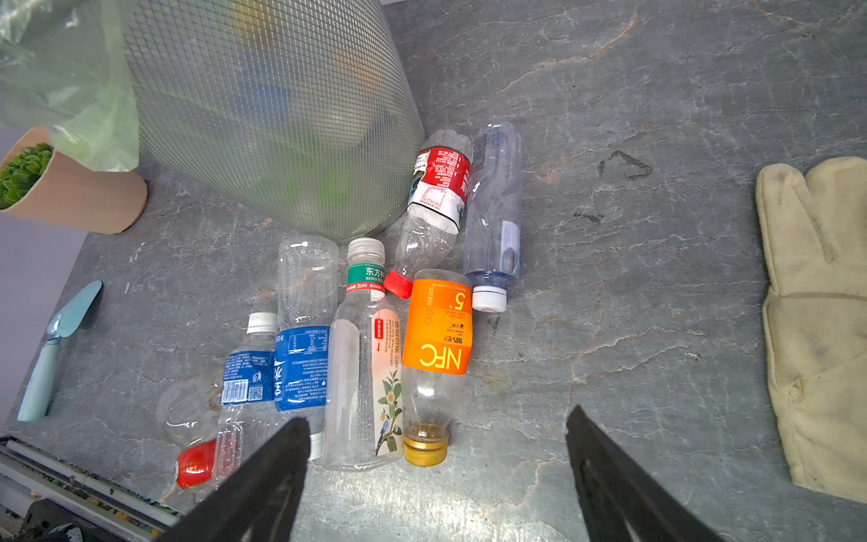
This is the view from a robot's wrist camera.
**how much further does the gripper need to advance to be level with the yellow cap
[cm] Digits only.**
10.0

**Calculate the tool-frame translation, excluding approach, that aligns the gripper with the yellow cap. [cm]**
left by 0.8; down by 16.6

